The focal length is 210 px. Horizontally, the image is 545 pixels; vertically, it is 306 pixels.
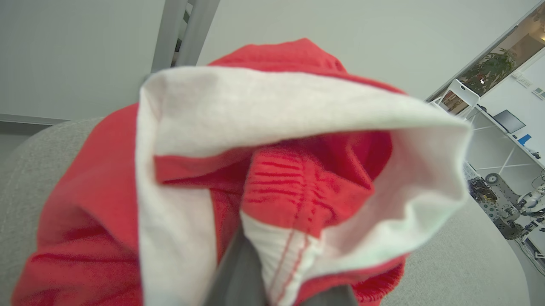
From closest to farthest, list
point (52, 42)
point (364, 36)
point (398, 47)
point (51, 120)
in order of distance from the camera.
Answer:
point (52, 42)
point (51, 120)
point (364, 36)
point (398, 47)

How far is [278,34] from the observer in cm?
45.1

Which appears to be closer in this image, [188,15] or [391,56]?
[188,15]

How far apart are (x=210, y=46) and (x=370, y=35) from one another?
0.412m

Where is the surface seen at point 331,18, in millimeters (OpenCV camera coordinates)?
(133, -304, 463)

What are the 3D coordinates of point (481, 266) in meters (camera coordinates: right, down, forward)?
(0.371, 0.203, 0.348)

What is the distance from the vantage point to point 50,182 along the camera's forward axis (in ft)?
0.482

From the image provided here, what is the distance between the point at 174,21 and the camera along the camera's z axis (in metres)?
0.364

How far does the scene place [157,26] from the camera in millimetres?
359

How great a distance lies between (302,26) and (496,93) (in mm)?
3765

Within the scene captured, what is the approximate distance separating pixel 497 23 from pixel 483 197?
218.2 centimetres

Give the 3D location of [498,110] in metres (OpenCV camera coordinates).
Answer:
(3.023, -0.568, 2.642)

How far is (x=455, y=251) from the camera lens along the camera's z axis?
32.8 cm

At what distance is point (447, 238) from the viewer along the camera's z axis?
34.1 centimetres

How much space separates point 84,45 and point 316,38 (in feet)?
1.512

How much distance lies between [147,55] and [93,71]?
4.08 inches

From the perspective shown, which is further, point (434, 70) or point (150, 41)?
point (434, 70)

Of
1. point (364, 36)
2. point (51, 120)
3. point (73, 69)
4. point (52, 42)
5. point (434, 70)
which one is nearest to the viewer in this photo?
point (52, 42)

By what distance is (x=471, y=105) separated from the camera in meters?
2.250

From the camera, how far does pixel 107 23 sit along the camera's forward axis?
12.92 inches

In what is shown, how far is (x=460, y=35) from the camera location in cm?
66.3

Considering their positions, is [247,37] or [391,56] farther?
[391,56]

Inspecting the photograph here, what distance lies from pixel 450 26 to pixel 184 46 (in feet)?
2.552
